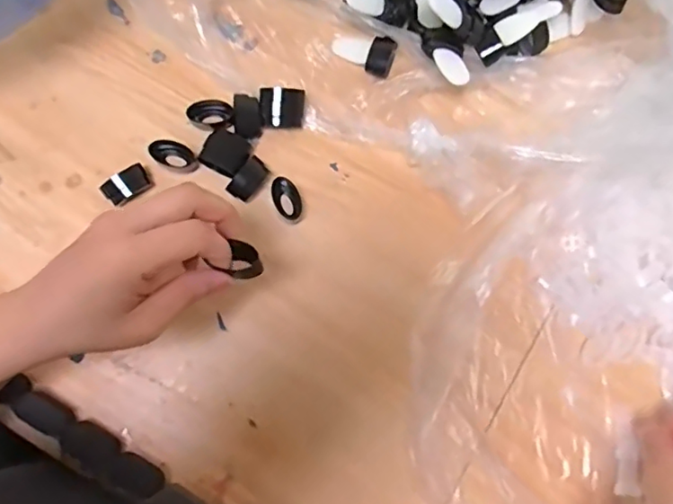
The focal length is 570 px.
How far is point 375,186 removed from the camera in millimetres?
441

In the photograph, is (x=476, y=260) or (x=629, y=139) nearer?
(x=629, y=139)

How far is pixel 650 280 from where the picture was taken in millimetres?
426

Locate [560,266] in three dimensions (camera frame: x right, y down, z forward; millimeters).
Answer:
(167, 11, 423)

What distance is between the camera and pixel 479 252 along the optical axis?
413mm

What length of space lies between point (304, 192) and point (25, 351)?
21.7 centimetres

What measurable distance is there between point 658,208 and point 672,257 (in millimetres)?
38

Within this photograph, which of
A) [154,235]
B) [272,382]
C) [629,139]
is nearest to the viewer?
[154,235]

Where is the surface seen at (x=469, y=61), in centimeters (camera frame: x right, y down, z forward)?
(10.5, -15.1, 44.8)

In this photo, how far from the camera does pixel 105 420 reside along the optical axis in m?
0.394

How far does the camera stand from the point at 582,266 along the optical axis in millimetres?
413

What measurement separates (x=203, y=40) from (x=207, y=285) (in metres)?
0.221

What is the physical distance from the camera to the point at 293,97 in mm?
435

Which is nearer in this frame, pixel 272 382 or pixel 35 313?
pixel 35 313

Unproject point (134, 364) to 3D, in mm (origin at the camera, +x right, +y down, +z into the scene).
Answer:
(-142, 79, 395)

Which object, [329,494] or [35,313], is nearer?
[35,313]

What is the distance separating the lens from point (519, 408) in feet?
1.353

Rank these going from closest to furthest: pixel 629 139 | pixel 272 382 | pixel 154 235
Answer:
pixel 154 235
pixel 629 139
pixel 272 382

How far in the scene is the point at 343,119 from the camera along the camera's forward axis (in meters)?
0.447

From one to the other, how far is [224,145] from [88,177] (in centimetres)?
10.7

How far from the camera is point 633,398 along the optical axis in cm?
41.6

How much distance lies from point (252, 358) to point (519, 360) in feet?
0.647

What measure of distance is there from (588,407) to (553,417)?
0.027m
